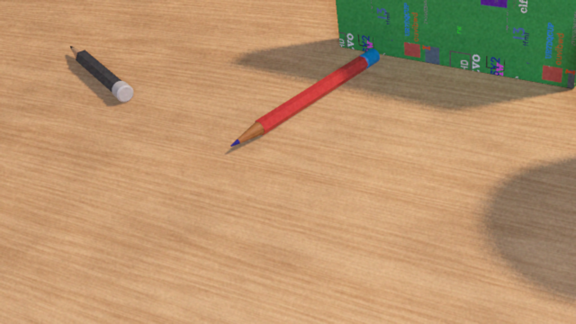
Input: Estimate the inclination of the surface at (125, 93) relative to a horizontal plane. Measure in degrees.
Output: 89°.
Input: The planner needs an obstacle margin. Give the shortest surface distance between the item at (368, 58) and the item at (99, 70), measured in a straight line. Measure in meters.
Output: 0.09 m.
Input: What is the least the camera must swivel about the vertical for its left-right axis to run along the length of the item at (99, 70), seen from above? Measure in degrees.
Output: 56°.
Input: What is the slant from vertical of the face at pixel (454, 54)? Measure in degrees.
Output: 0°.
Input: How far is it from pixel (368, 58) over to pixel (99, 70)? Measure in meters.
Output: 0.17 m.
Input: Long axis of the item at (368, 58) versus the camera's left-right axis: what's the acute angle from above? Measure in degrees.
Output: 45°.
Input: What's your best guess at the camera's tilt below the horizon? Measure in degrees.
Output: 34°.
